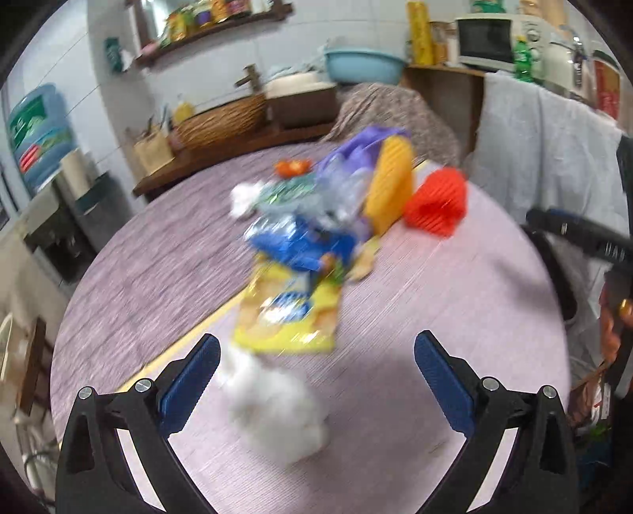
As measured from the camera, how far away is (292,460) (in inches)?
5.04

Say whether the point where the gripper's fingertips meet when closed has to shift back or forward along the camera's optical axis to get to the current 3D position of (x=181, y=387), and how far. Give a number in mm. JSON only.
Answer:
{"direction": "back", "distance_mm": 62}

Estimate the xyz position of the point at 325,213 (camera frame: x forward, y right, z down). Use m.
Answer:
(0.242, 0.008, -0.052)

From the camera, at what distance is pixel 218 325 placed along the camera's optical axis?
21.8 centimetres

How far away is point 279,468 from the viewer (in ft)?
0.407

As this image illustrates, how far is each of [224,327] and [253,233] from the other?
0.324 ft

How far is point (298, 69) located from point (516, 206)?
2.652 feet

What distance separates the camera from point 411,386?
0.506 feet

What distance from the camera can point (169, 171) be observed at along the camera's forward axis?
0.710m

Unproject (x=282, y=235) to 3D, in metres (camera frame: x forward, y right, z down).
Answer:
(0.224, -0.033, -0.028)

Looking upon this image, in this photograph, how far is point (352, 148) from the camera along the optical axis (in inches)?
9.89

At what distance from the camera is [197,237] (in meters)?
0.332

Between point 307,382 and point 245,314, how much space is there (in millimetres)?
83

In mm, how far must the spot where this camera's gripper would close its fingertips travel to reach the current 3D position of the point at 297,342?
62

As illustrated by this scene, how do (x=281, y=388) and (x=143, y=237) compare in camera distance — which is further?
(x=143, y=237)

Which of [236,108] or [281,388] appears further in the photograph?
[236,108]

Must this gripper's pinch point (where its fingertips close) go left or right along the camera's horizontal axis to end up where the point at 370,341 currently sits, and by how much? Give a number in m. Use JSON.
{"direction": "right", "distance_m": 0.043}

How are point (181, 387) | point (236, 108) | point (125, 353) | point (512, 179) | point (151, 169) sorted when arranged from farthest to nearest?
point (151, 169), point (236, 108), point (512, 179), point (125, 353), point (181, 387)

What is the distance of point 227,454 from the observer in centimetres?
13.2

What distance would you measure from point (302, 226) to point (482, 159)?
2.386 feet

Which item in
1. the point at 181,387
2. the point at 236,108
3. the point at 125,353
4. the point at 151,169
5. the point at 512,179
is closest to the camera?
the point at 181,387

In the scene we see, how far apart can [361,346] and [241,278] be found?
0.149 metres

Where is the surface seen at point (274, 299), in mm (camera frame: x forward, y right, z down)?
(220, -40, 31)

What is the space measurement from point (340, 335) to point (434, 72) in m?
1.394

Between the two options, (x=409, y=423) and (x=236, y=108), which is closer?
(x=409, y=423)

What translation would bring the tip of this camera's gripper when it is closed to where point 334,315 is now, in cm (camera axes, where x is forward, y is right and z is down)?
(6.7, 1.4, 0.6)

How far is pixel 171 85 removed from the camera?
78.1 centimetres
